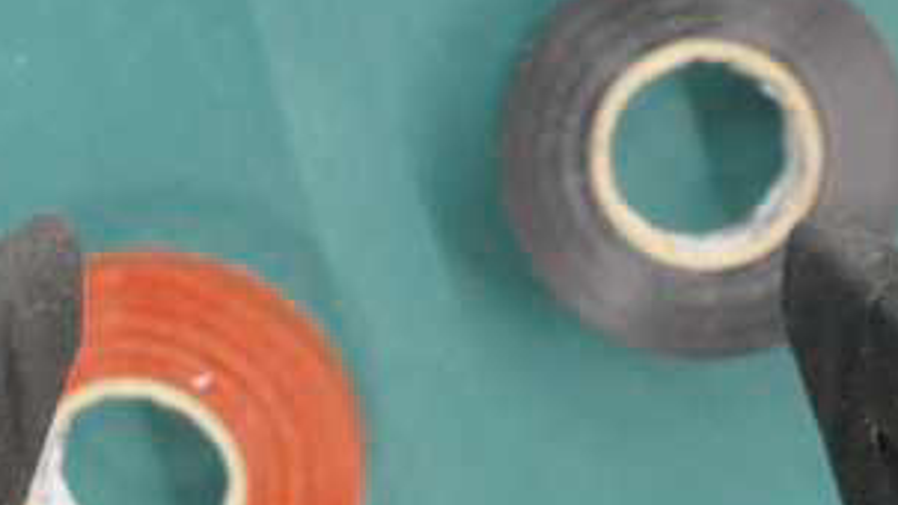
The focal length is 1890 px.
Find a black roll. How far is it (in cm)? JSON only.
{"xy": [664, 292], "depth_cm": 30.7}
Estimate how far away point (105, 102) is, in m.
0.323
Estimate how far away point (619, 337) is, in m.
0.307
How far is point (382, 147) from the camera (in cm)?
32.4
